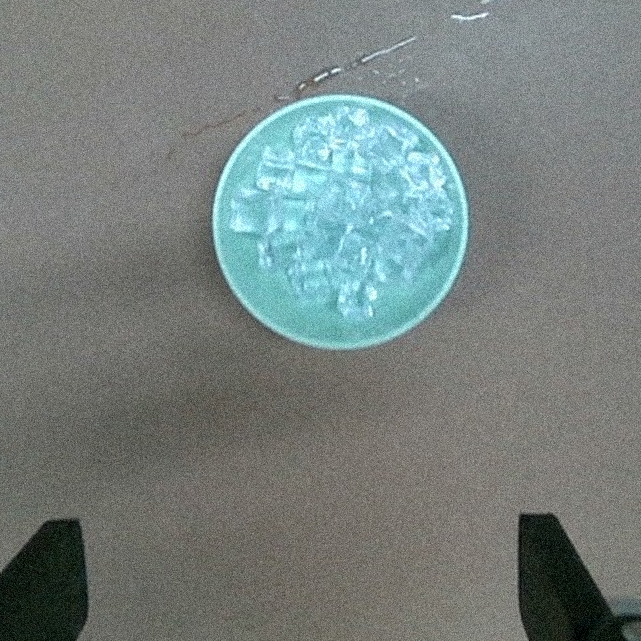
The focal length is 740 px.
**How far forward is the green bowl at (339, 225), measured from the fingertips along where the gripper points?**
25.5 centimetres.

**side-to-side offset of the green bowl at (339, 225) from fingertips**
Right 0.7 centimetres.

